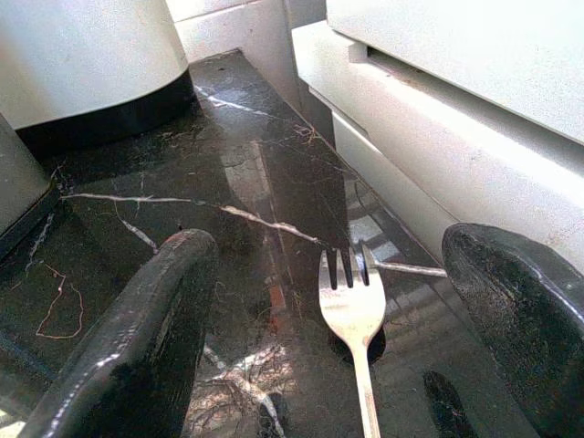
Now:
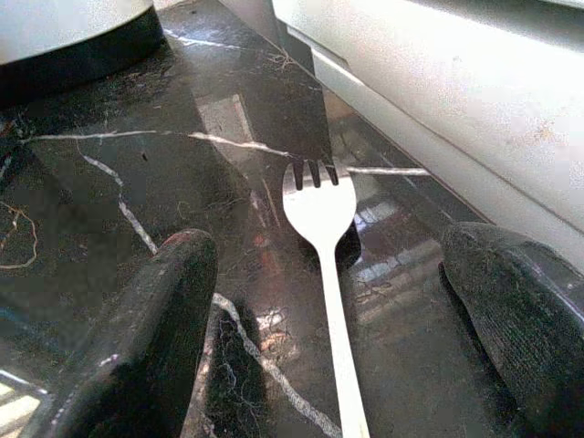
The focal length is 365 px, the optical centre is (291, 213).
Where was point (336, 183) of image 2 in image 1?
[367, 284]
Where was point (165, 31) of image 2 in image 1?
[195, 88]
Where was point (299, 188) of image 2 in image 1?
[334, 287]
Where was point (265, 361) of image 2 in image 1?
out of view
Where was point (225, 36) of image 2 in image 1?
[253, 100]
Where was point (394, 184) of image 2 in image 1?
[416, 283]
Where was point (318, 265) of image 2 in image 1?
[349, 365]
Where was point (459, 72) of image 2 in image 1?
[476, 171]
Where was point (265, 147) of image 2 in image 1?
[294, 230]
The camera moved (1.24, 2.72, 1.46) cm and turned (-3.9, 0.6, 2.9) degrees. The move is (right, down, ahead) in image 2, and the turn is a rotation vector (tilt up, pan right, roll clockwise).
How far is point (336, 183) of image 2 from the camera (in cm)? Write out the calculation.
Match in image 1: (367, 284)
Lens distortion: small
Without the rotation = (367, 284) rotated by (3.9, -0.6, -2.9) degrees = (365, 255)
Disparity in y = 255 - 183 = 72 px
Pixels from centre = 255 - 213 = 42 px
Depth = (focal length * move down - pixels from centre * move ahead) / disparity = (365 * 2.72 - 42 * 1.46) / 72 = (992.8 - 61.32) / 72 = 931.48 / 72 = 12.9 cm
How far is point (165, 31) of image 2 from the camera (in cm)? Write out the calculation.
Match in image 1: (195, 88)
Lens distortion: small
Without the rotation = (195, 88) rotated by (3.9, -0.6, -2.9) degrees = (181, 64)
Disparity in y = 64 - 31 = 33 px
Pixels from centre = 64 - 213 = -149 px
Depth = (focal length * move down - pixels from centre * move ahead) / disparity = (365 * 2.72 - (-149) * 1.46) / 33 = (992.8 - (-217.54)) / 33 = 1210.34 / 33 = 36.7 cm
